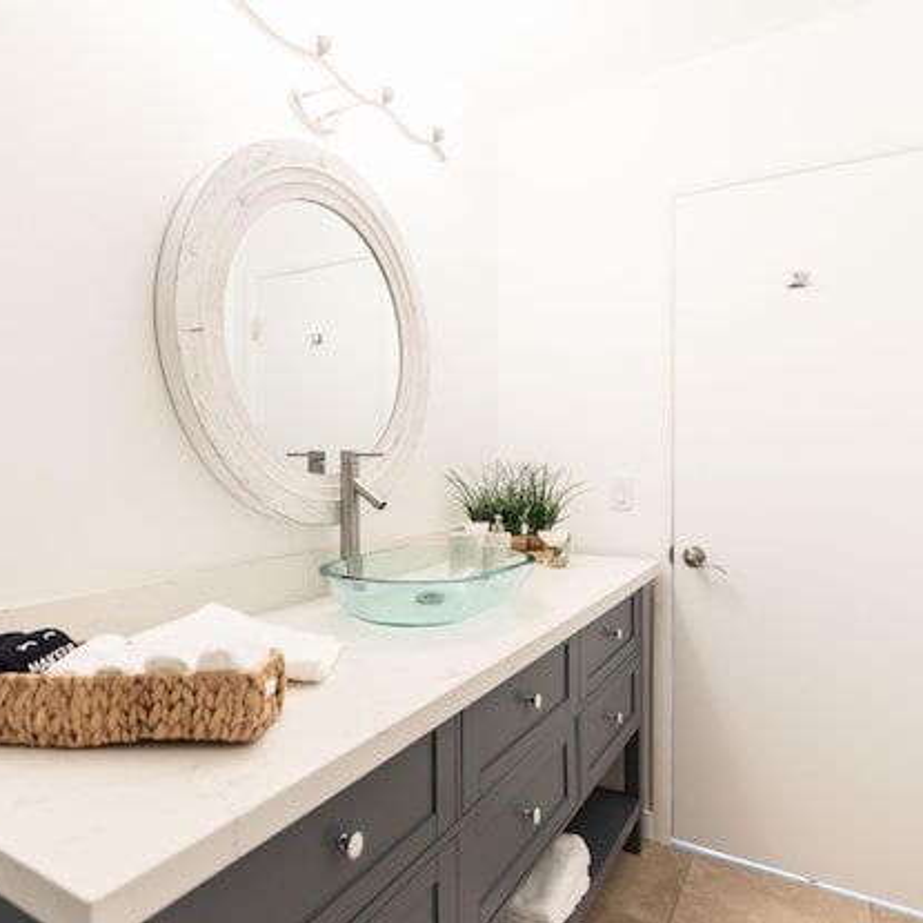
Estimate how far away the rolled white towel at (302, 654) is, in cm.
100.9
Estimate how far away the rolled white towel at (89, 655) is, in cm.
82.8
